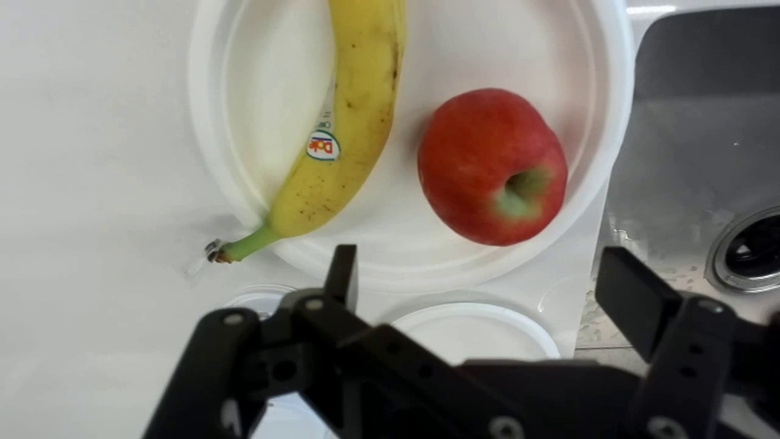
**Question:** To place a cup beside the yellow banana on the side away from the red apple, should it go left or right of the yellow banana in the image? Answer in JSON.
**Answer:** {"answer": "left"}

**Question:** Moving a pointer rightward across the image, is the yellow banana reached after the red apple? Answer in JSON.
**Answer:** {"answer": "no"}

